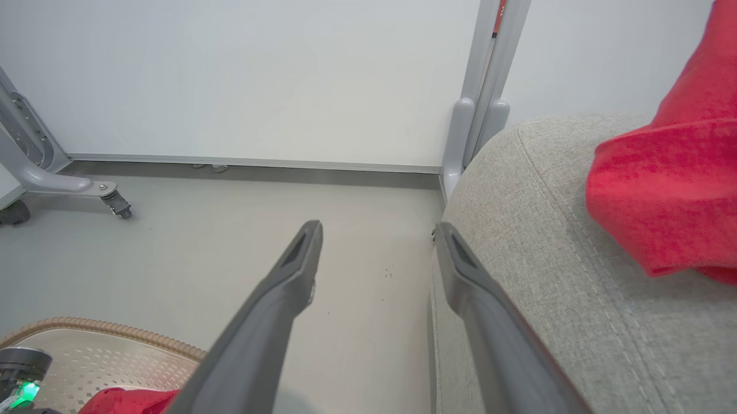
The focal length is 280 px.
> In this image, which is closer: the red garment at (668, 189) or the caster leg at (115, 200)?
red garment
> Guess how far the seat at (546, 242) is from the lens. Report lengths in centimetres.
16.5
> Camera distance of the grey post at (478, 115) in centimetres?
55.7
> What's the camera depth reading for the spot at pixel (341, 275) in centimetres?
51.0
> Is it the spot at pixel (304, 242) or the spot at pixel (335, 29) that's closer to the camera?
spot at pixel (304, 242)
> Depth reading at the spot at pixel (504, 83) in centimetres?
51.7
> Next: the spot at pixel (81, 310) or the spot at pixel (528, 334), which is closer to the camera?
spot at pixel (528, 334)
